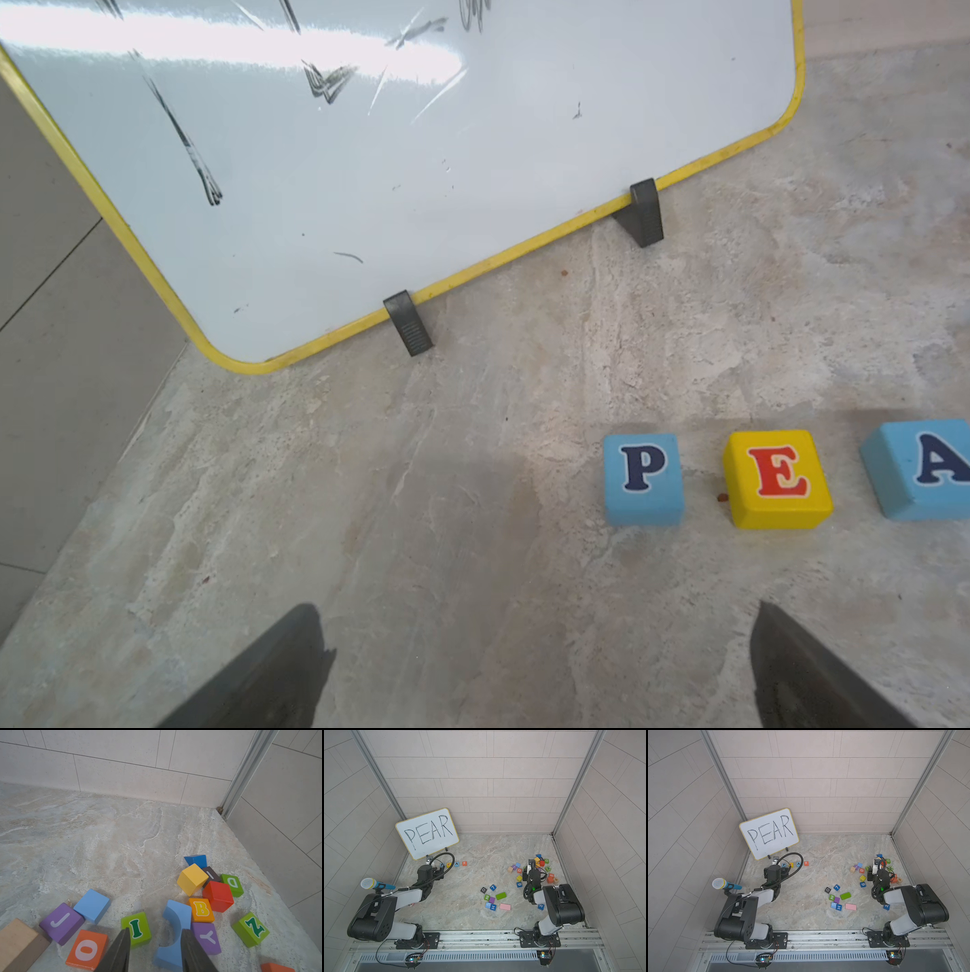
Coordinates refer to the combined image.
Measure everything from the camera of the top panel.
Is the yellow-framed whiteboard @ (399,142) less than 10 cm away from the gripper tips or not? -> Nope.
